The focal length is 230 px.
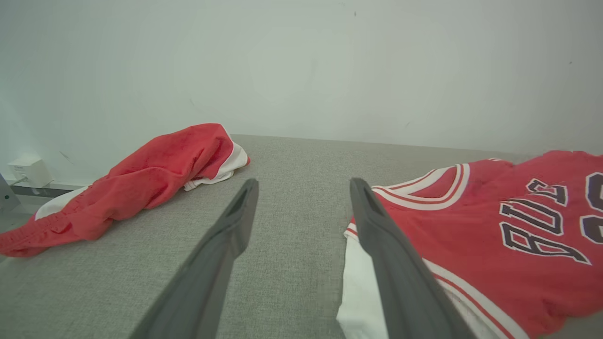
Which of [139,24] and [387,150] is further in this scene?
[139,24]

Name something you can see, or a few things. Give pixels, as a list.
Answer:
- white box (26, 171)

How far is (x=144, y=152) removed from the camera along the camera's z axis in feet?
0.859

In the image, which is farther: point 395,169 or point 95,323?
point 395,169

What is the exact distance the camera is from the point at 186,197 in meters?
0.287

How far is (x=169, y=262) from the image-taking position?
21.1 centimetres

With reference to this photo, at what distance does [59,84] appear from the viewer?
0.587 metres

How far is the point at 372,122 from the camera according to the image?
0.620m

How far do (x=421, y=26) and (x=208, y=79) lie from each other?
53.0 centimetres

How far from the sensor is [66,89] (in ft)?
1.946

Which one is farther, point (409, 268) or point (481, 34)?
point (481, 34)

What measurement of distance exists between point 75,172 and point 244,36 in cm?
72.5

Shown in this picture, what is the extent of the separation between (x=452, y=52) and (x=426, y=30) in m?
0.088

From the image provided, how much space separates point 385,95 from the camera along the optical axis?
0.585m

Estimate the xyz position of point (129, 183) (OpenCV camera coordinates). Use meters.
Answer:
(-0.184, 0.004, 0.236)

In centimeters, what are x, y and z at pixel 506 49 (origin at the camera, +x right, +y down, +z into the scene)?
(49.5, -31.9, 52.0)

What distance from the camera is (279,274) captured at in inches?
8.09

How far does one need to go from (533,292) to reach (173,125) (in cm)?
76.9
